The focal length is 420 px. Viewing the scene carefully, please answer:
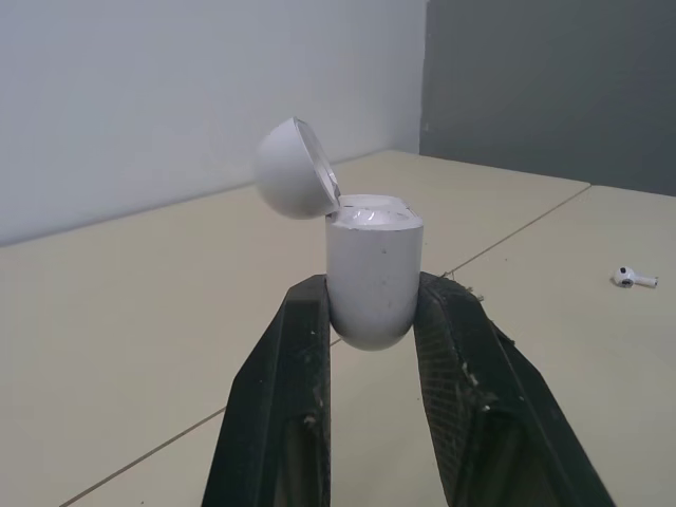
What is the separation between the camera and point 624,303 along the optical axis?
317mm

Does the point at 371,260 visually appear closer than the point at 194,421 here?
Yes

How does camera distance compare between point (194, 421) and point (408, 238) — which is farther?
point (194, 421)

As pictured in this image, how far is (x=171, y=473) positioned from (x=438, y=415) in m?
0.181

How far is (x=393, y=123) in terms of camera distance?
87.2 centimetres

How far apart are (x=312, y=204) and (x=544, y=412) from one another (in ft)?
0.171

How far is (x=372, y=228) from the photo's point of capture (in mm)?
78

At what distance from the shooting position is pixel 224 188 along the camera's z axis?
653 millimetres

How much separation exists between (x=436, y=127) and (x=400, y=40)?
18.8 centimetres

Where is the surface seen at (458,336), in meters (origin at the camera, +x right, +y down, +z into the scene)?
(0.020, 0.013, 0.068)

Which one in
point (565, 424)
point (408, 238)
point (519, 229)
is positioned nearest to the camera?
point (565, 424)

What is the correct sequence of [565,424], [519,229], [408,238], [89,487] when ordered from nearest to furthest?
[565,424] < [408,238] < [89,487] < [519,229]

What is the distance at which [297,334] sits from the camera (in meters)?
0.070

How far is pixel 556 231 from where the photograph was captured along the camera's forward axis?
451 millimetres

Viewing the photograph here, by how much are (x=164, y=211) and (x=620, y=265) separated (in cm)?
53.6

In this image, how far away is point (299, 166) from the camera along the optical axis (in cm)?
7.6

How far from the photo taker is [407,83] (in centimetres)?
86.4

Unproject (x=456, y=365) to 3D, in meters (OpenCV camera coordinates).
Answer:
(0.018, 0.017, 0.064)

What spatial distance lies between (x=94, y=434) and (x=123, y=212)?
1.312 feet

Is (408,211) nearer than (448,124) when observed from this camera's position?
Yes

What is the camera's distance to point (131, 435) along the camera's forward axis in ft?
0.728

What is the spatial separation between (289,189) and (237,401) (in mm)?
38

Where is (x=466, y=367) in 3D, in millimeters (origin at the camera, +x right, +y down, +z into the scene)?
(19, 17, 63)
